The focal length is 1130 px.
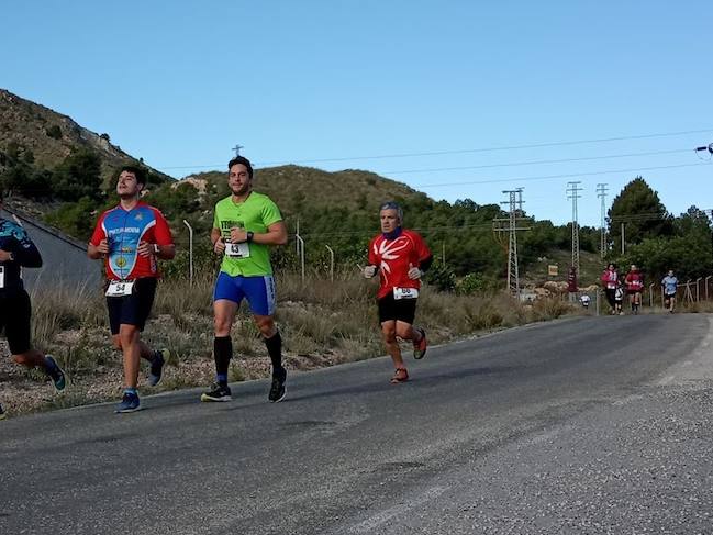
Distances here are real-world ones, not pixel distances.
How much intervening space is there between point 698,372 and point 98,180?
169 ft

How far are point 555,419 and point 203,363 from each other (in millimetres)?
7128

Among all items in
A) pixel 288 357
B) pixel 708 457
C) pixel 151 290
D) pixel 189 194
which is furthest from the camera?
pixel 189 194

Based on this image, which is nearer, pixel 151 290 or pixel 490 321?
pixel 151 290

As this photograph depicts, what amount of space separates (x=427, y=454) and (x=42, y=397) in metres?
5.26

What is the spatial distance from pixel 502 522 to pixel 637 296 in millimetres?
46468

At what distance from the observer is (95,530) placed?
15.1 feet

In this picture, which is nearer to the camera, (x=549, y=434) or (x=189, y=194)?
(x=549, y=434)

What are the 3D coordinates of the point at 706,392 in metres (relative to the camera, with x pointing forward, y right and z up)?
(9.65, 2.85, -1.03)

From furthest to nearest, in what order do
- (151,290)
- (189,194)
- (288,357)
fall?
(189,194) → (288,357) → (151,290)

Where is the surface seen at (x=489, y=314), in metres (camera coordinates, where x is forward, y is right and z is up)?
(32.49, 3.70, -1.34)

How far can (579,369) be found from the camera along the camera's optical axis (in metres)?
13.4

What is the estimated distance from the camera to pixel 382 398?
32.3ft

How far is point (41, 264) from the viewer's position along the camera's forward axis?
915 centimetres

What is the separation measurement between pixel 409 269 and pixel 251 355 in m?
4.97

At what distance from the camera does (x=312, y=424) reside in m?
7.99

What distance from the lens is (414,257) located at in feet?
38.5

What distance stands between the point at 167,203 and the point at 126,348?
57131mm

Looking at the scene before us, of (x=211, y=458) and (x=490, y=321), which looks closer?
(x=211, y=458)

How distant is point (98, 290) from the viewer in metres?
19.6

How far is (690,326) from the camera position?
28.7 metres

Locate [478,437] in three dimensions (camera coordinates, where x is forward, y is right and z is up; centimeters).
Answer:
(729, 76, -108)

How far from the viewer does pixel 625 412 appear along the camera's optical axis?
8.50 metres
